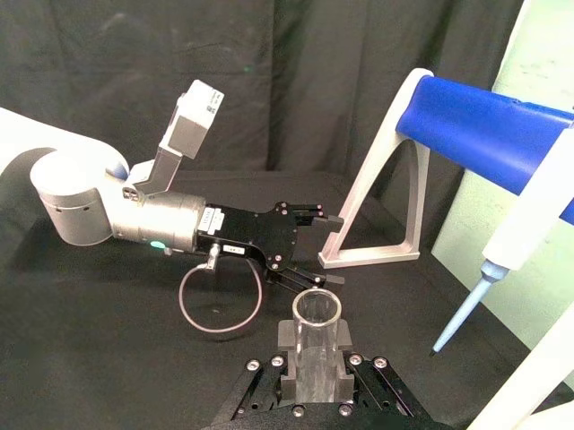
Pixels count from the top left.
Could you check if the spot at (87, 194) is closer to the camera than 0.61 metres? Reply YES or NO.

YES

In the actual world, the spot at (87, 194) is how far from the spot at (255, 197)?

roughly 0.401 metres

Say which is more distant from the camera: the spot at (95, 188) or the spot at (145, 113).

the spot at (145, 113)

how far is the spot at (50, 333) from the spot at (324, 129) in real life

roughly 0.636 metres

